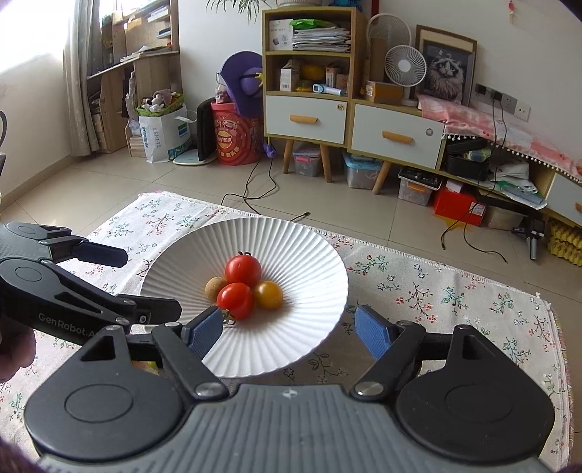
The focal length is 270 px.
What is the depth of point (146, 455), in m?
0.031
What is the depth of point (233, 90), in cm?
108.0
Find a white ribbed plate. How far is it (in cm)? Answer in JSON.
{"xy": [320, 284], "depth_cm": 26.4}
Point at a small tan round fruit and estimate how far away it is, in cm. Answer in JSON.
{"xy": [215, 288], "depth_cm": 26.4}
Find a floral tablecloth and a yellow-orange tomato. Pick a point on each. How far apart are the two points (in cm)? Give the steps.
Floral tablecloth: at (455, 298), depth ≈ 28.0 cm
Yellow-orange tomato: at (268, 295), depth ≈ 25.6 cm
Difference in the image plane ≈ 22.2 cm
Depth difference = 28.0 - 25.6 = 2.4 cm
Straight-line distance = √(difference in the image plane² + depth difference²) = √(22.2² + 2.4²) = 22.3 cm
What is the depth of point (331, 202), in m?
1.078
